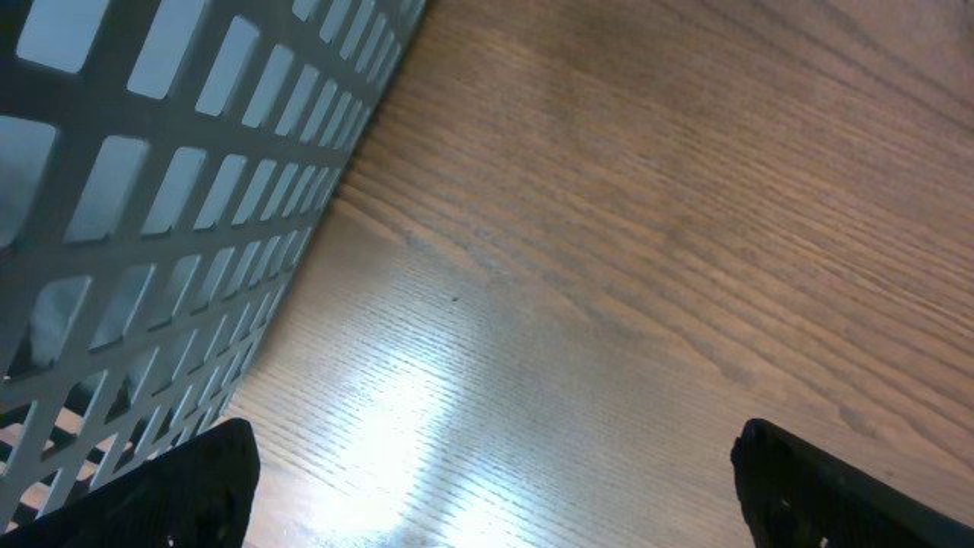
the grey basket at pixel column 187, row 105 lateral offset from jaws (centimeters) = 7.6 left
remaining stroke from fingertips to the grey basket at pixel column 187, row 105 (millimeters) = 59
